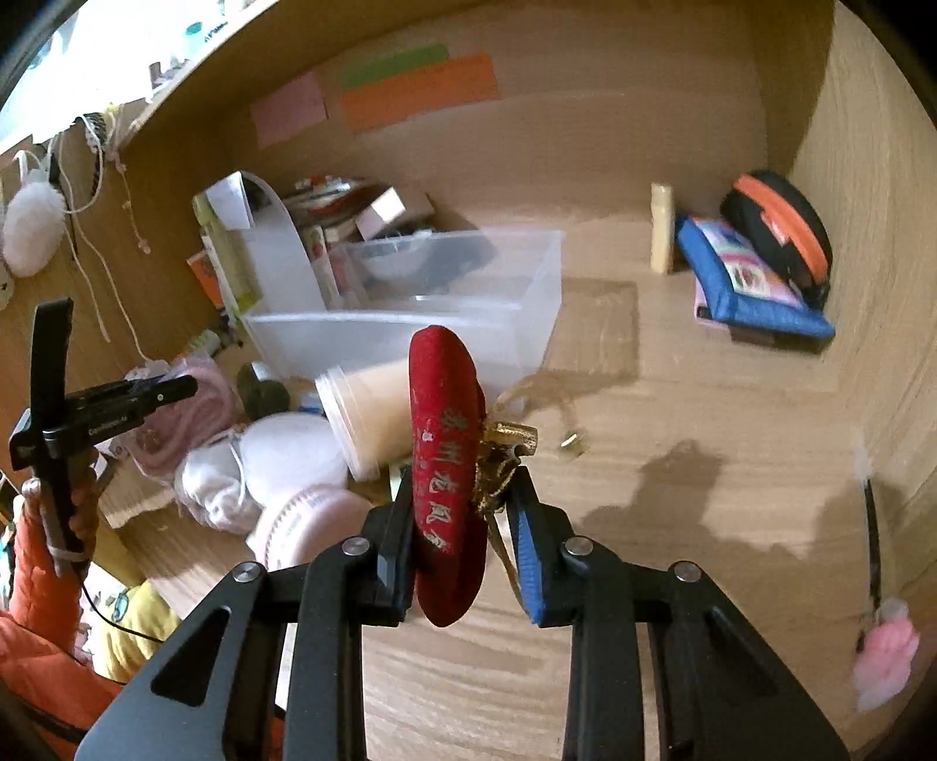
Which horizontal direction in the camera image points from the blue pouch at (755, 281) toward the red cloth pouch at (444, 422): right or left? Left.
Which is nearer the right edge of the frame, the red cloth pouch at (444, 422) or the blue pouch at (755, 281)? The blue pouch.
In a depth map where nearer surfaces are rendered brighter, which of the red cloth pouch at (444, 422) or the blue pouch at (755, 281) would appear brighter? The red cloth pouch.
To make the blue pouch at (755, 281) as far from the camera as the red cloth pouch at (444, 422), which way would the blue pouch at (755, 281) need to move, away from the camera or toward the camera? Toward the camera.
